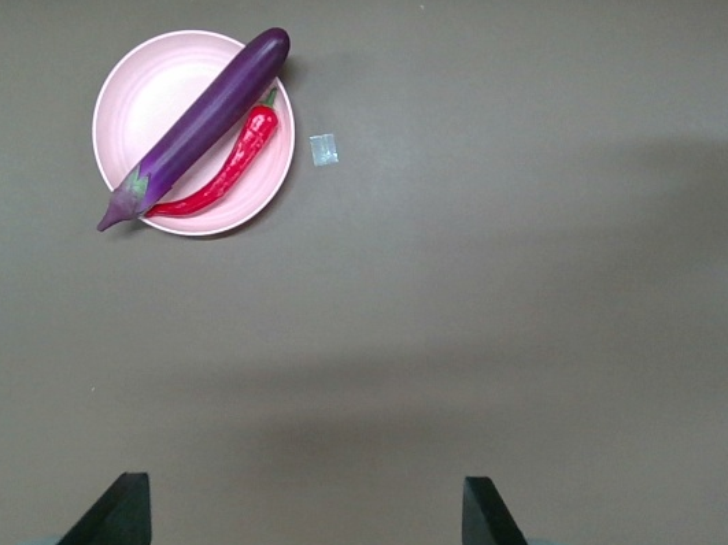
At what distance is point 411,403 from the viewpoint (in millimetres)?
556

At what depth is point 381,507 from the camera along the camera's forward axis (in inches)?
22.06

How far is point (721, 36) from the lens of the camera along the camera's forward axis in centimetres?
54.9

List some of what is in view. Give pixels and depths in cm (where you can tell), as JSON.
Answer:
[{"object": "small clear scrap", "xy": [324, 151]}, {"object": "pink plate", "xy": [141, 102], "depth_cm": 52.8}]

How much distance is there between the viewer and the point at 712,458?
22.37 inches

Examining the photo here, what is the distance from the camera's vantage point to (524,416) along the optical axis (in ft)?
1.839

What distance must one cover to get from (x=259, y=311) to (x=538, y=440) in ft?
1.058

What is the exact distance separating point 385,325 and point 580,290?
204 mm

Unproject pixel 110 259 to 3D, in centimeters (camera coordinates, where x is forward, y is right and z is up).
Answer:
(54.1, -26.4, 1.4)

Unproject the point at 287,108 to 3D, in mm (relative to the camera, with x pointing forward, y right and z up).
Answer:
(516, -75, 159)

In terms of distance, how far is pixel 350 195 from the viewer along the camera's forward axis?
54.6cm

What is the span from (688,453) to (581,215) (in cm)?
27.9

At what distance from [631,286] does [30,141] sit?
2.093ft

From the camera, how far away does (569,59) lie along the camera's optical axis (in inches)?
21.51

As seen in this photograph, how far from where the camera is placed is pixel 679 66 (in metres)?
0.550
